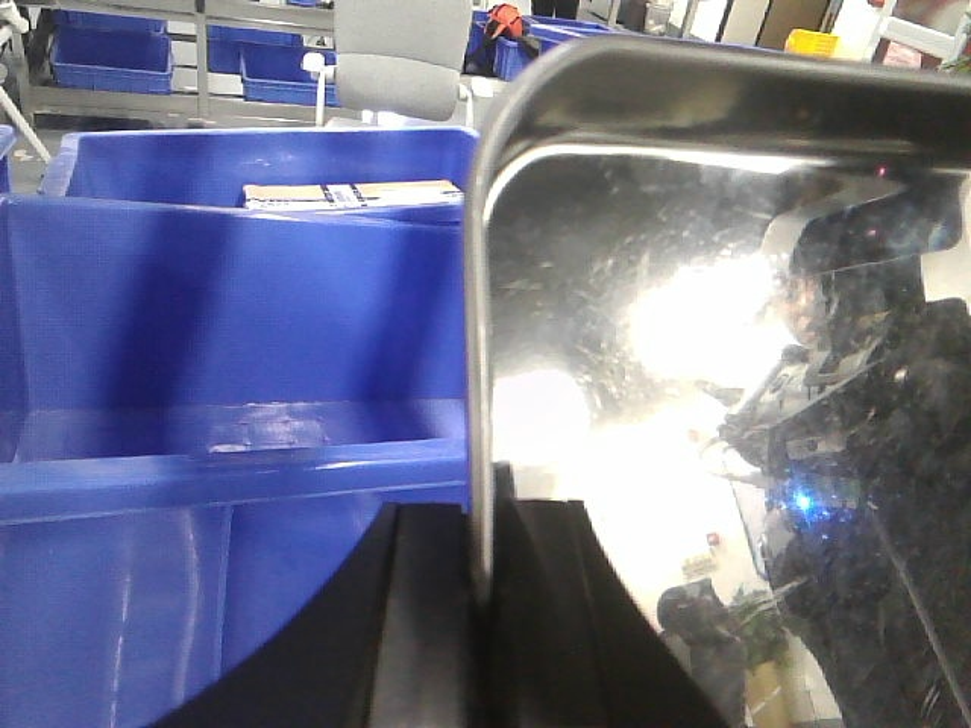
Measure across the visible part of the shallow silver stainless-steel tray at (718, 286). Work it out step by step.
Actual span ≈ 15.6 cm
Edges: (718, 47), (718, 689)
Apparent span = 689 - 47 = 642 px
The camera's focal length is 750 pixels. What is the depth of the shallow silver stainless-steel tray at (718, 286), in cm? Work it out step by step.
Depth = focal length × actual span / apparent span = 750 × 15.6 / 642 = 18.2 cm
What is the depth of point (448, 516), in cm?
10.8
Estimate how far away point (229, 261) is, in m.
0.547
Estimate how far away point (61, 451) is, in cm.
52.4
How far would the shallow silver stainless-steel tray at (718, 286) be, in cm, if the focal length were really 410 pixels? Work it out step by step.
Depth = focal length × actual span / apparent span = 410 × 15.6 / 642 = 10.0 cm
